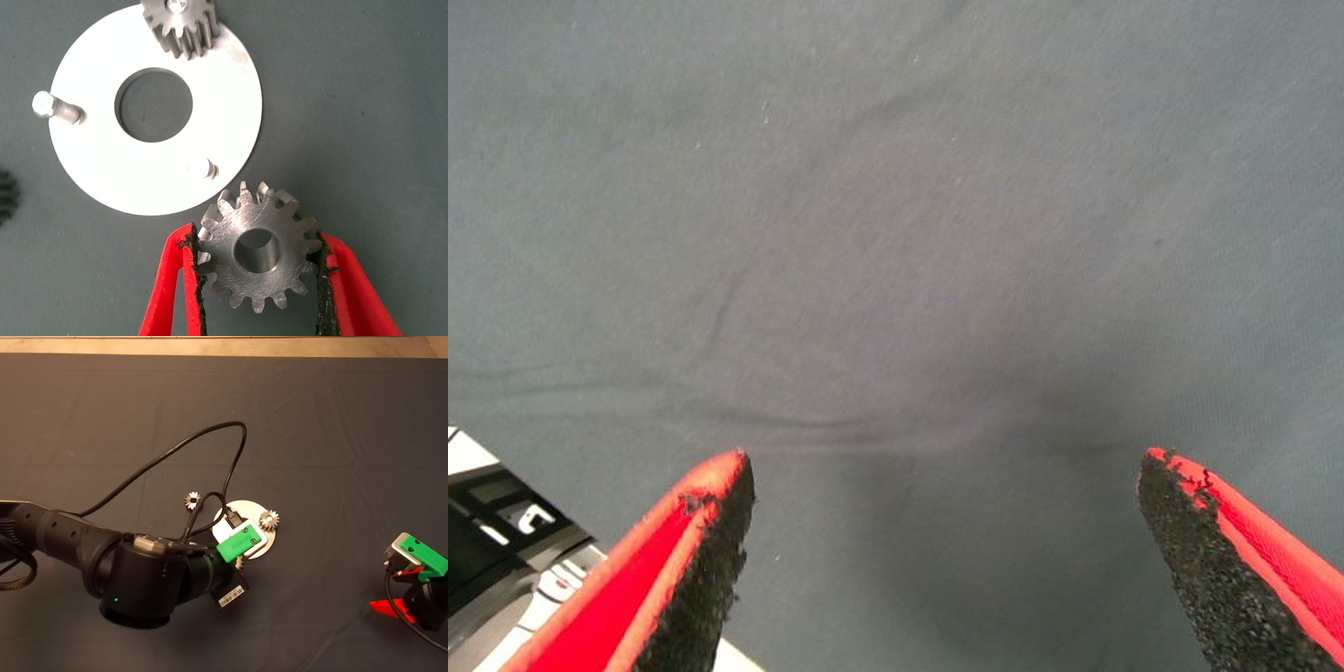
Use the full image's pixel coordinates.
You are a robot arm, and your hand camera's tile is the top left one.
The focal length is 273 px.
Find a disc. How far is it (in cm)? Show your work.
Position in the image: (95, 157)
Opposite edges: (50, 89), (256, 139)
Apparent size = √((256 - 50)² + (139 - 89)²) = 212 px
Real size ≈ 13.3 cm
Depth = focal length · real size / apparent size = 273 · 13.3 / 212 = 17.1 cm
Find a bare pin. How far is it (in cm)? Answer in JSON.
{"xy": [208, 168], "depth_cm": 15.4}
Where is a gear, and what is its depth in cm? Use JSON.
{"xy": [258, 254], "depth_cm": 9.5}
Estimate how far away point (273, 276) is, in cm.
8.5
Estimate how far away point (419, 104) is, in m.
0.174
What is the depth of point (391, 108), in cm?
17.4
